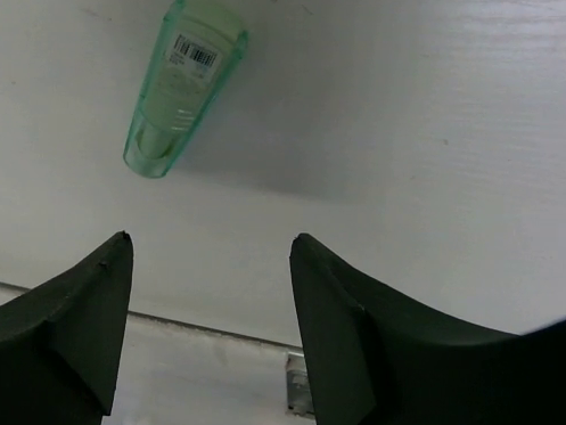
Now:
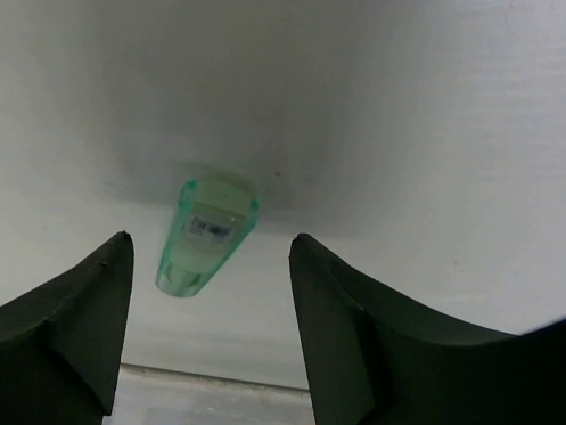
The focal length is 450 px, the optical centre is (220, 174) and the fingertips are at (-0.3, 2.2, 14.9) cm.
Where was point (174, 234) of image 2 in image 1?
[153, 69]
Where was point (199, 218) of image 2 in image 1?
[183, 36]
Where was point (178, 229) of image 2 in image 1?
[158, 61]
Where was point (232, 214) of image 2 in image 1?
[218, 33]
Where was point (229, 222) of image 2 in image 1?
[214, 45]
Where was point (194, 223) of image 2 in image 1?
[176, 47]
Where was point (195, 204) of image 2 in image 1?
[181, 19]
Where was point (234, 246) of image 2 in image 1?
[215, 87]
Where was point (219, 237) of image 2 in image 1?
[201, 68]
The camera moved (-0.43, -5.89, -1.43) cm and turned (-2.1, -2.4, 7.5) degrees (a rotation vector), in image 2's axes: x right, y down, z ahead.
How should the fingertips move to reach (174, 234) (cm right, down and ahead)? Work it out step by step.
Match in image 1: (153, 69)
Lens distortion: small
Corrected for the turn = (153, 69) rotated by (2.1, 2.4, -7.5) degrees = (157, 61)
Shift in y = 61 - 234 = -173 px
Pixels from centre = 61 - 174 = -113 px
Depth = (focal length × move down - pixels from centre × move ahead) / shift = (450 × (-5.89) - (-113) × (-1.43)) / (-173) = (-2650.5 - 161.59) / (-173) = -2812.09 / (-173) = 16.3 cm
Right of the camera = (x - centre x) × depth / focal length = (174 - 220) × 16.3 / 450 = -1.7 cm
Down from the camera = (y - centre y) × depth / focal length = (234 - 174) × 16.3 / 450 = 2.2 cm
From the fingertips = (right, down, depth) - fingertips = (-1.7, 2.2, 16.3) - (-0.3, 2.2, 14.9) = (-1.4, 0.0, 1.4) cm
Would the fingertips close on that exact spot? maybe
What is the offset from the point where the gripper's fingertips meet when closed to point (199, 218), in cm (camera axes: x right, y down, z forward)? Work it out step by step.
Match in image 1: (183, 36)
Lens distortion: small
Corrected for the turn = (183, 36) rotated by (2.1, 2.4, -7.5) degrees = (183, 23)
Shift in y = 23 - 218 = -195 px
Pixels from centre = 23 - 174 = -151 px
Depth = (focal length × move down - pixels from centre × move ahead) / shift = (450 × (-5.89) - (-151) × (-1.43)) / (-195) = (-2650.5 - 215.93) / (-195) = -2866.43 / (-195) = 14.7 cm
Right of the camera = (x - centre x) × depth / focal length = (199 - 220) × 14.7 / 450 = -0.7 cm
Down from the camera = (y - centre y) × depth / focal length = (218 - 174) × 14.7 / 450 = 1.4 cm
From the fingertips = (right, down, depth) - fingertips = (-0.7, 1.4, 14.7) - (-0.3, 2.2, 14.9) = (-0.4, -0.8, -0.2) cm
Would the fingertips close on that exact spot? yes
